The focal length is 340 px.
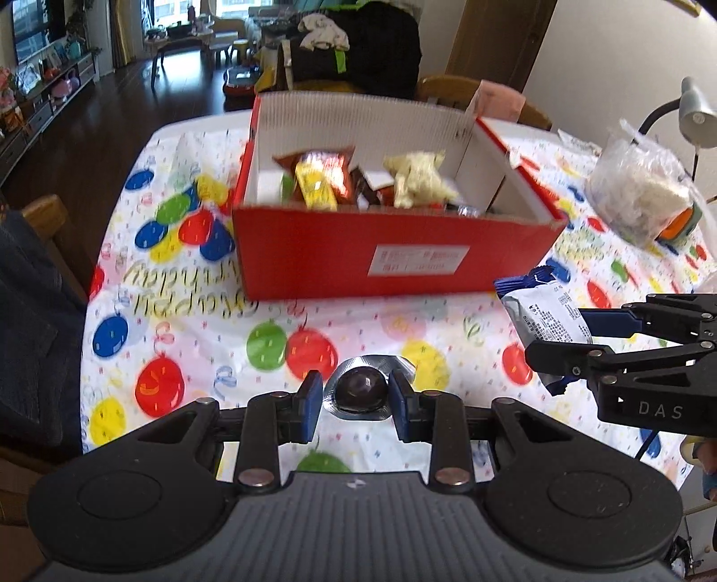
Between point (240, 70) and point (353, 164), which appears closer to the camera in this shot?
point (353, 164)

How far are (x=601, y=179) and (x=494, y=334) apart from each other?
45.3 centimetres

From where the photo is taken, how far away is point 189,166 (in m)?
0.366

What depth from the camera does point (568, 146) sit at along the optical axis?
0.697 metres

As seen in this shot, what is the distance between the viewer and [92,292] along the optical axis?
0.258 metres

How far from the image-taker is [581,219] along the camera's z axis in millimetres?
472

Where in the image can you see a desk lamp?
[693,112]

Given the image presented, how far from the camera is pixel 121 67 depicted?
2727 mm

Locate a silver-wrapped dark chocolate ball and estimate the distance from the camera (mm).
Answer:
(361,388), 153 mm

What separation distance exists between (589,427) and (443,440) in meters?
0.291

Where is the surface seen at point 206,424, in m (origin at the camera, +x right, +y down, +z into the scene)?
(-0.040, 0.034, 0.080)

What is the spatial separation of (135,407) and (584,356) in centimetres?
29.8

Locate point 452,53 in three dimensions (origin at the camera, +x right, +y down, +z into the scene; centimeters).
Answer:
(67.0, -167.5, 177.8)

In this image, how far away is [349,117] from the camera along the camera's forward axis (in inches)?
14.02

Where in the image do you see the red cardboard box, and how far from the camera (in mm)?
(314, 255), 241 mm

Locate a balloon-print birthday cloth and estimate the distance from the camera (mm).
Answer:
(179, 323), 257 mm

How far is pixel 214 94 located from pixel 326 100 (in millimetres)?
2607

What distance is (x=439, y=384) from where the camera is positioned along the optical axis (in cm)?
26.4

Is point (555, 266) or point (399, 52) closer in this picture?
point (555, 266)

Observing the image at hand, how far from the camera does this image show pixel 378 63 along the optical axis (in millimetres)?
1590

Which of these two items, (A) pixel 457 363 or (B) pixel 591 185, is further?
(B) pixel 591 185
